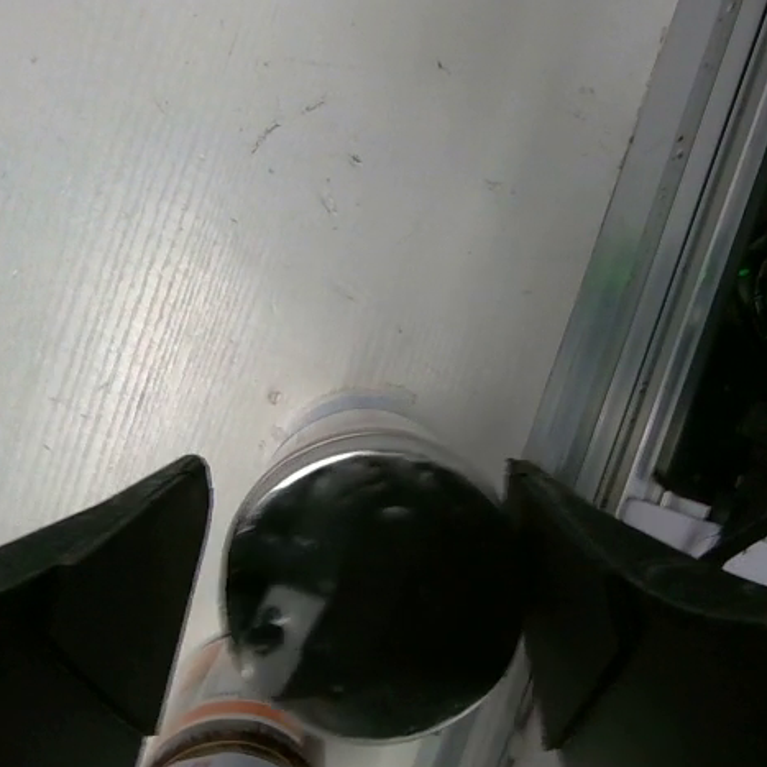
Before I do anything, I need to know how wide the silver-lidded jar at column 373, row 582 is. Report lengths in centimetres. ~5.6 cm.
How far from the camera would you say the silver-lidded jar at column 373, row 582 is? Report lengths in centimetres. ~11.1 cm.
